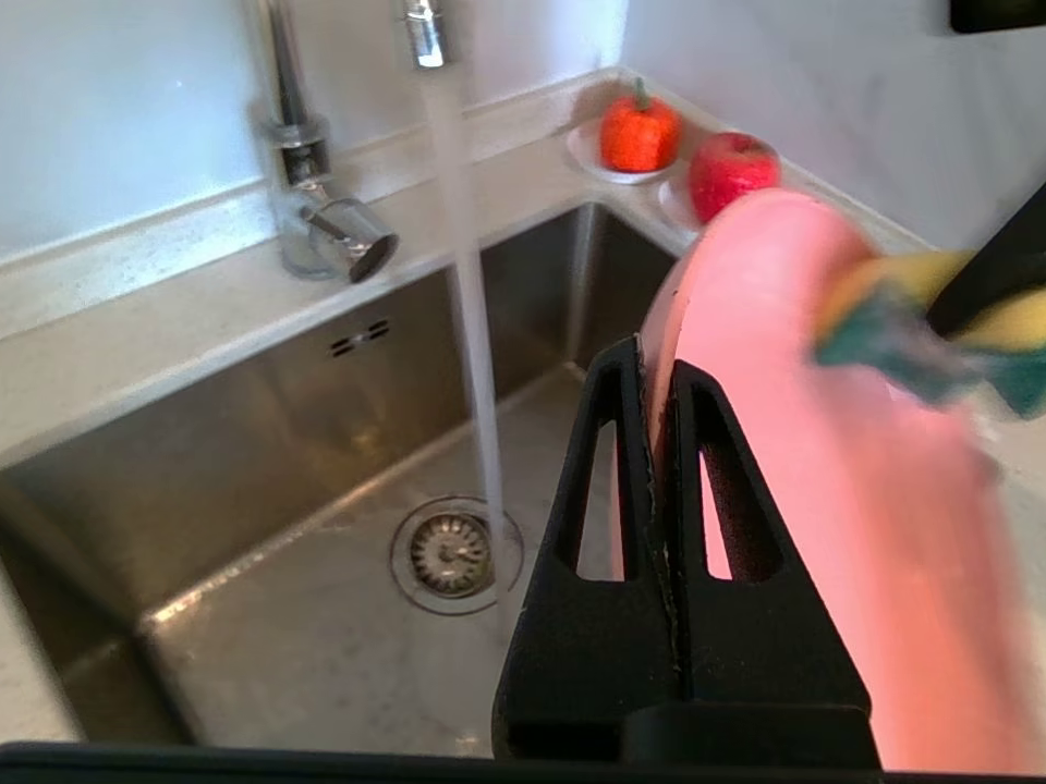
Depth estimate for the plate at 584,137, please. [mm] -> 698 millimetres
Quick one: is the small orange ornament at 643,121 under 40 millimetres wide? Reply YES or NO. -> NO
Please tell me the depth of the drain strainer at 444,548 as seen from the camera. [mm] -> 676 millimetres
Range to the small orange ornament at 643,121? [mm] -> 640 millimetres
